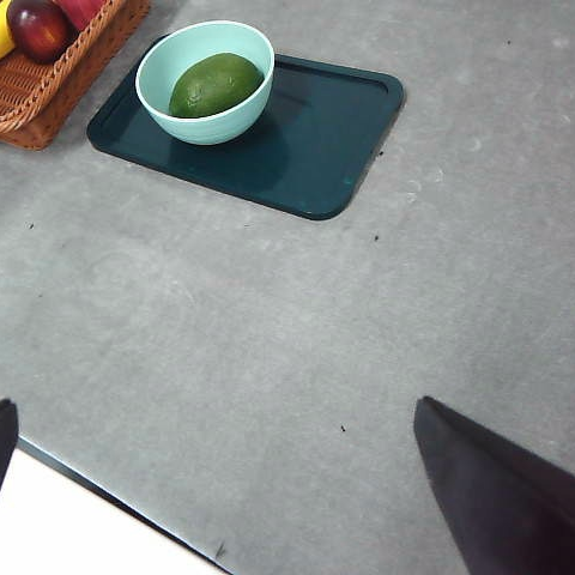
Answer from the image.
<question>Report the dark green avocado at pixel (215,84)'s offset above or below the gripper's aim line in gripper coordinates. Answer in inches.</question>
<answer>up: 2.6</answer>
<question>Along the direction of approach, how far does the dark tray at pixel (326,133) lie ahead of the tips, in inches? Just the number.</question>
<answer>15.1</answer>
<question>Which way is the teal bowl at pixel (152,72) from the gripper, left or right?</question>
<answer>left</answer>
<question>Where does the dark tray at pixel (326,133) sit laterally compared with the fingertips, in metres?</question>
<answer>right: 0.097</answer>
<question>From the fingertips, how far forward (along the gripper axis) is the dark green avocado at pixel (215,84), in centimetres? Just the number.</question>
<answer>38.9</answer>
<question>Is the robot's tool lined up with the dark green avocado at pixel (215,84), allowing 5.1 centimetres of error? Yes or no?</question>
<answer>No.</answer>
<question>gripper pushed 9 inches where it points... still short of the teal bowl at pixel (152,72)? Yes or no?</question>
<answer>Yes.</answer>
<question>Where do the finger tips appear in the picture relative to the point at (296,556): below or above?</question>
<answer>Above.</answer>
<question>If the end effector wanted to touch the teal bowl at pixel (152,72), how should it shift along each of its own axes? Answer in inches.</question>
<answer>left: 2.2; up: 2.9; forward: 16.4</answer>
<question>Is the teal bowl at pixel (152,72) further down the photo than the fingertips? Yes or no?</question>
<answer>No.</answer>
